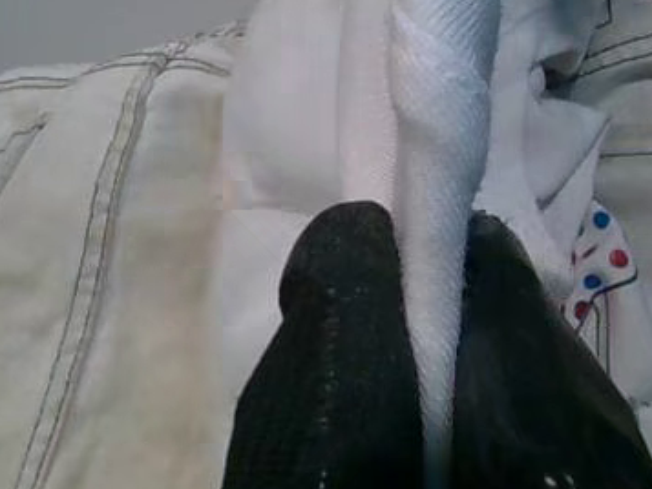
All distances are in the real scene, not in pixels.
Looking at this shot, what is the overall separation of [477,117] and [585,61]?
20.4 cm

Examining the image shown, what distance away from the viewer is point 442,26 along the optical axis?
2.77 inches

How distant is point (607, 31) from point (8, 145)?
271mm

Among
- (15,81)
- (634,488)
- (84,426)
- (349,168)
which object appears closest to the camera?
(634,488)

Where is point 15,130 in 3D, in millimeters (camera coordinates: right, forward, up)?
(-152, 359, 56)

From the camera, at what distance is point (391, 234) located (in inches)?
3.01

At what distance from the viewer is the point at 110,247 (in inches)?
11.12

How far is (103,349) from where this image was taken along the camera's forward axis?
0.902ft

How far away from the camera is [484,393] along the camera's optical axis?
0.06m

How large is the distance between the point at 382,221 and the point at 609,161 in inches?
7.47

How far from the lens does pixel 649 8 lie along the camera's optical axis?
24.9 centimetres

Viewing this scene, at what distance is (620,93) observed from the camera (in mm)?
250

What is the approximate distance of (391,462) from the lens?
0.06 meters

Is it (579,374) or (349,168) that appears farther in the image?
(349,168)

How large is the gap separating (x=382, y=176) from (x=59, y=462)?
0.22 meters

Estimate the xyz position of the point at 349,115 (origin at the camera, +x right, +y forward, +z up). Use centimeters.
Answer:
(0.3, 10.4, 1.8)

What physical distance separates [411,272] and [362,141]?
0.03 metres

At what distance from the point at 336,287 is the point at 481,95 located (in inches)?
0.92

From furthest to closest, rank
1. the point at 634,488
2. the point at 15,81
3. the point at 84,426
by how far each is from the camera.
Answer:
the point at 15,81 > the point at 84,426 > the point at 634,488

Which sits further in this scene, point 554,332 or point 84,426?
point 84,426

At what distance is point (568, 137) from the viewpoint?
204mm

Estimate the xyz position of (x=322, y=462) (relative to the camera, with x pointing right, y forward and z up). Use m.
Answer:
(0.000, 0.059, -0.017)
